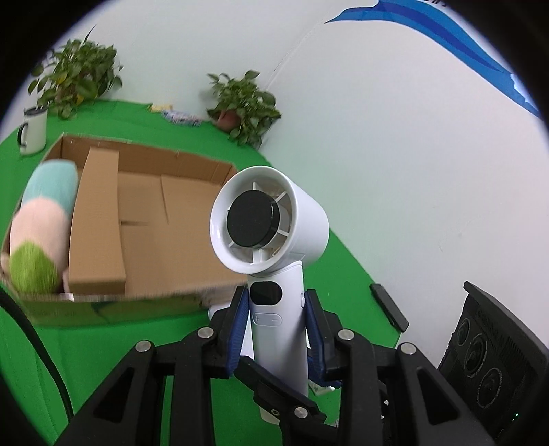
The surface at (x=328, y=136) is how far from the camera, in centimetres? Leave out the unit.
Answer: 84.5
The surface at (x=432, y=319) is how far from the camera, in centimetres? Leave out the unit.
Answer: 50.5
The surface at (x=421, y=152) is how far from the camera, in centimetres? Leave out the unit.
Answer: 55.1
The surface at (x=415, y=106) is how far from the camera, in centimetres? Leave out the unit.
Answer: 53.9
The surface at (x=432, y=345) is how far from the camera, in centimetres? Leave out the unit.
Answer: 48.9
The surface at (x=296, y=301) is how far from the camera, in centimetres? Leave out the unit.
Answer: 10.7
